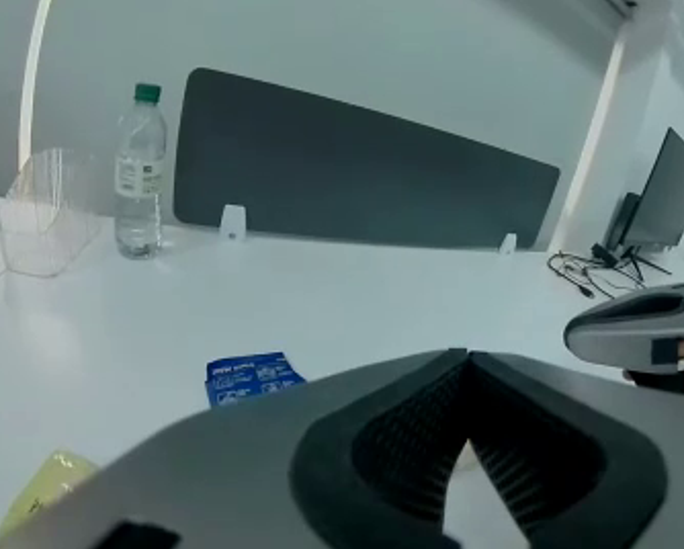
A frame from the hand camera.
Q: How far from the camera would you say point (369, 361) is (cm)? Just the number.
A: 34.9
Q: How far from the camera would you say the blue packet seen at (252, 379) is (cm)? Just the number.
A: 29.7
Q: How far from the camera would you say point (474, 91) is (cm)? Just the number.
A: 71.8
